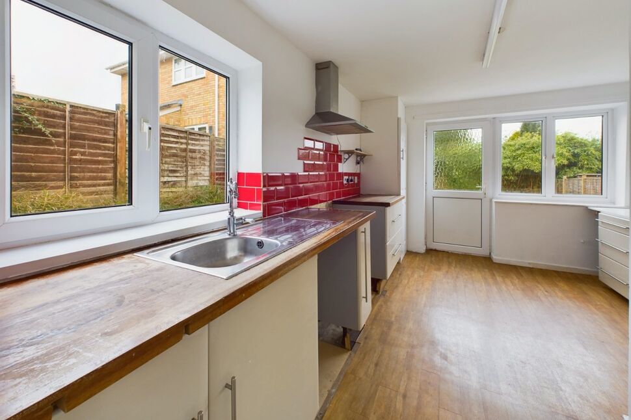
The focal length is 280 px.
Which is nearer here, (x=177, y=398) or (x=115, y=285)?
(x=177, y=398)

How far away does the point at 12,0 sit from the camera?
1.04 metres

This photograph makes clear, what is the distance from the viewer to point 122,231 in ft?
4.30

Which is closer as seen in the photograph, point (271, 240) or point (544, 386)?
point (271, 240)

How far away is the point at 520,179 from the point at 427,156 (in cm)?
133

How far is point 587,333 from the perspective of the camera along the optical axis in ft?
7.27

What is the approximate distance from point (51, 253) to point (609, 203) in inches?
213

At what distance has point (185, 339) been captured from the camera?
69 centimetres

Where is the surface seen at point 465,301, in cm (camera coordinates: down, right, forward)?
(91, 149, 280)

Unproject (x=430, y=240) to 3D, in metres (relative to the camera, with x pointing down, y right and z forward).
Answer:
(0.51, 1.93, 4.73)

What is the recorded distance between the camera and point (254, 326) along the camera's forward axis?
93cm

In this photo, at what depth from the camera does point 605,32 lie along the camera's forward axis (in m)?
2.18

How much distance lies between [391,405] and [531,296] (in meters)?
2.30

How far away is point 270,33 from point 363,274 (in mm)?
1897

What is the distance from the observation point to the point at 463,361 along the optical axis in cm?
190

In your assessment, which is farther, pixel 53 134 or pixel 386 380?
pixel 386 380

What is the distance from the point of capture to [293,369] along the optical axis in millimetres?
1165

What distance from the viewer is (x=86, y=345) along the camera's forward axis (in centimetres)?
53

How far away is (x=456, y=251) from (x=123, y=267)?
15.2 feet

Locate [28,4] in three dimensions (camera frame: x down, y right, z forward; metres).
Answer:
(-0.79, -1.10, 1.08)

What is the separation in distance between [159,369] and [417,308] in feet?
8.11

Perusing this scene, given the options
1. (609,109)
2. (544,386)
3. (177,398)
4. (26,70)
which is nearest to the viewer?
(177,398)

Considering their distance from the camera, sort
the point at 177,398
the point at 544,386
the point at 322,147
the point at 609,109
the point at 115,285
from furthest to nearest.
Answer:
the point at 609,109
the point at 322,147
the point at 544,386
the point at 115,285
the point at 177,398
